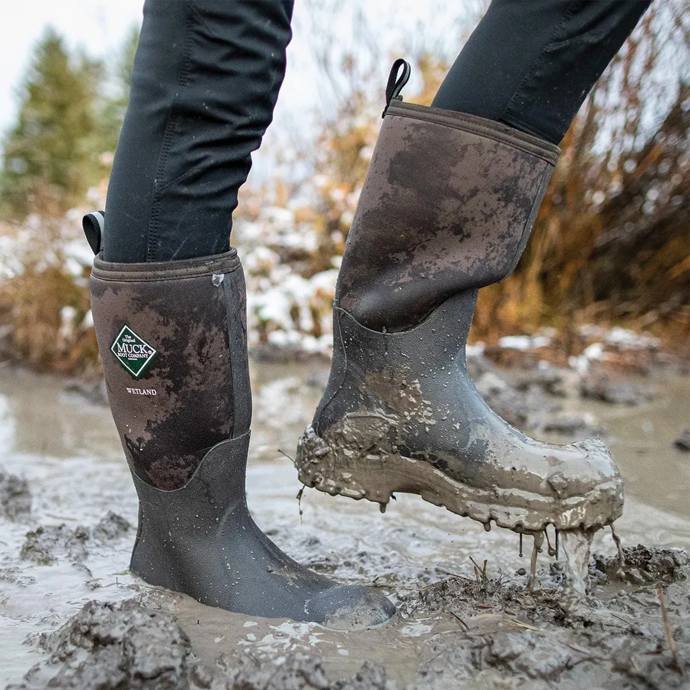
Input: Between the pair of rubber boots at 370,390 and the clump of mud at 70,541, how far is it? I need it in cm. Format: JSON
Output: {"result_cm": 41.4}
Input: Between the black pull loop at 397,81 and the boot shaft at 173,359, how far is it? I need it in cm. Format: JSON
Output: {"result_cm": 35.7}
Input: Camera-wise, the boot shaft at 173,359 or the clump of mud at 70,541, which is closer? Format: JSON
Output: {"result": "boot shaft"}
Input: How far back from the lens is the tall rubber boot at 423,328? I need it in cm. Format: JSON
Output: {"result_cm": 115.1}
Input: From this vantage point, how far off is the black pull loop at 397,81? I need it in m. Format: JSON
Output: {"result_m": 1.162}
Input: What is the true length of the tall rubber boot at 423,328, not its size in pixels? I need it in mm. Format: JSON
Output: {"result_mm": 434}
